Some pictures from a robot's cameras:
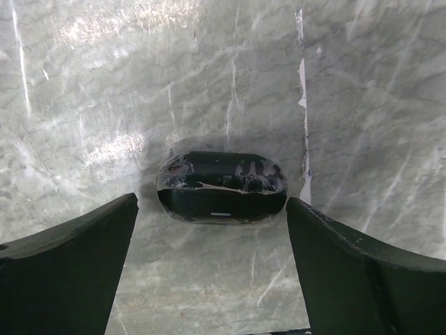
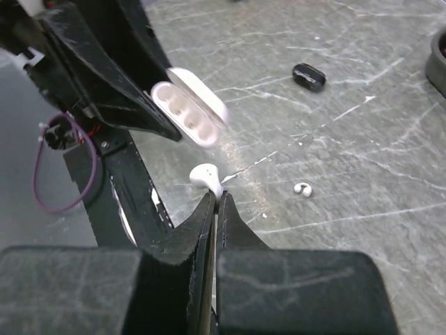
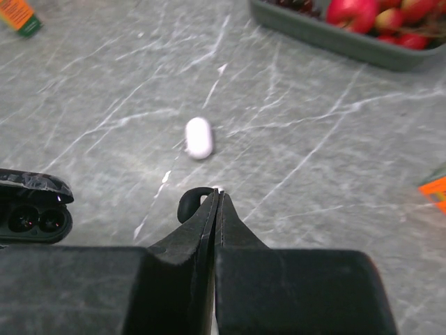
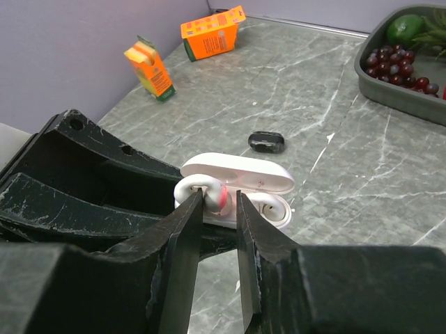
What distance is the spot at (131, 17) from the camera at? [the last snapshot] about 0.674m
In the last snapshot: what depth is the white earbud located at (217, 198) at about 0.148m
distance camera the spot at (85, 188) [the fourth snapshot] about 0.167m
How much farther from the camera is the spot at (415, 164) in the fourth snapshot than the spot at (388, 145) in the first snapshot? 0.295m
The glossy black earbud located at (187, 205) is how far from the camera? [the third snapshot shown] about 0.146m
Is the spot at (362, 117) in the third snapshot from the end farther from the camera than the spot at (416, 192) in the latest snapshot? yes
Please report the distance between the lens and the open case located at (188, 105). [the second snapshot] about 0.221m
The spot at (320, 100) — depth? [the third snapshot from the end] about 0.510m
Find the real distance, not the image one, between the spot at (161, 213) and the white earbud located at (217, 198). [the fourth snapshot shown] about 0.067m
